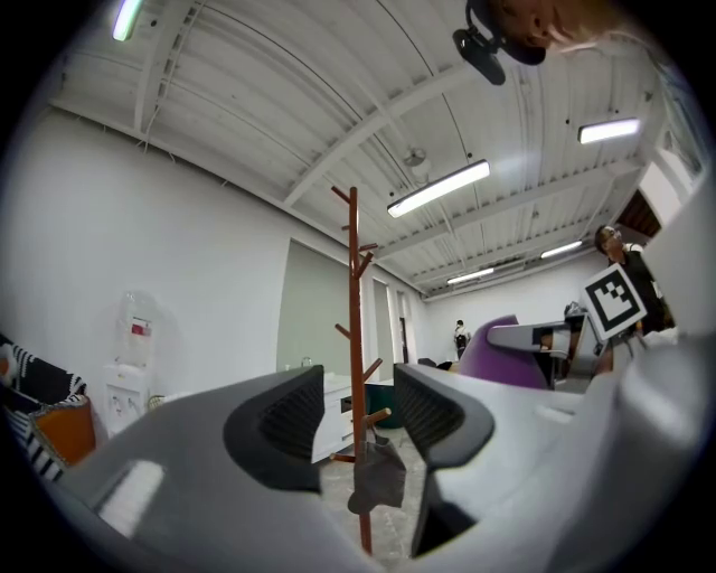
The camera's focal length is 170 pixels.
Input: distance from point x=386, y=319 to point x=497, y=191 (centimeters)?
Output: 289.5 centimeters
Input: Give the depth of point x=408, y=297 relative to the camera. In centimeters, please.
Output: 415.0 centimeters
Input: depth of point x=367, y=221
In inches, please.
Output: 92.8 inches
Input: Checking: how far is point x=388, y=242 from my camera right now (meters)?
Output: 2.880 meters
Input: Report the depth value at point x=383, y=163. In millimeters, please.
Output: 1537 millimeters
